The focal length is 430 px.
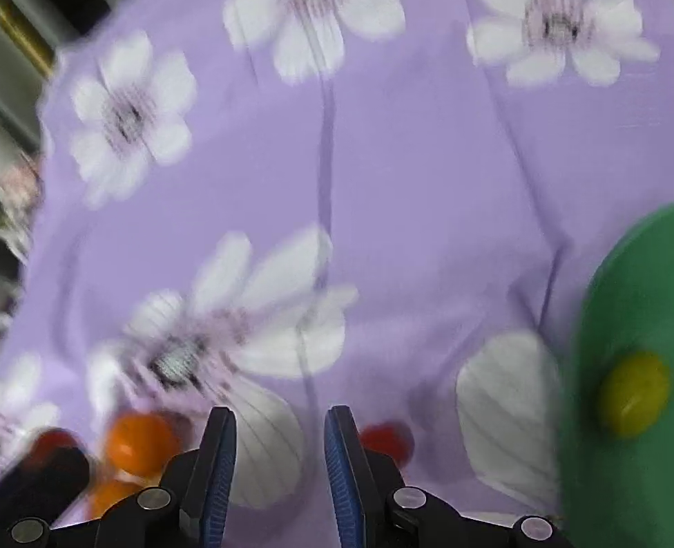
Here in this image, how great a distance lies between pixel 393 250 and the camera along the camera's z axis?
0.937ft

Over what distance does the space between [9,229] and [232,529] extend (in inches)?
29.08

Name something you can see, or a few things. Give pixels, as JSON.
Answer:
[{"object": "red fruit", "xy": [389, 441]}]

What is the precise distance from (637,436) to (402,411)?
125mm

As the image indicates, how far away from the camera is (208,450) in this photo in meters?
0.091

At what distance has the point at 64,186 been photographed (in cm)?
58.2

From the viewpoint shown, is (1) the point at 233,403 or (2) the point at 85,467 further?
(1) the point at 233,403

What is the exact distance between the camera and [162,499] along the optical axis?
7.0cm

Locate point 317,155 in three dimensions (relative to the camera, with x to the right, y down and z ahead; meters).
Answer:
(-0.017, -0.111, 0.391)

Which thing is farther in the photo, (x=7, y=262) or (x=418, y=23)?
(x=7, y=262)

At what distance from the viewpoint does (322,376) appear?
0.769 ft

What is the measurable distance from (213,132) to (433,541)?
52.6cm

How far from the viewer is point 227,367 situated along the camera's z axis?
25.3 centimetres

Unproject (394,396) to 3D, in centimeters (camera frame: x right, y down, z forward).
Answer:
(3.1, 6.3, 21.6)

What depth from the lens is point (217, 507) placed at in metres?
0.081

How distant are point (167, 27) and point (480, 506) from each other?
2.007 ft

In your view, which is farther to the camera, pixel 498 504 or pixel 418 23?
pixel 418 23

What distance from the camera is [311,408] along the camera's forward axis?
236mm
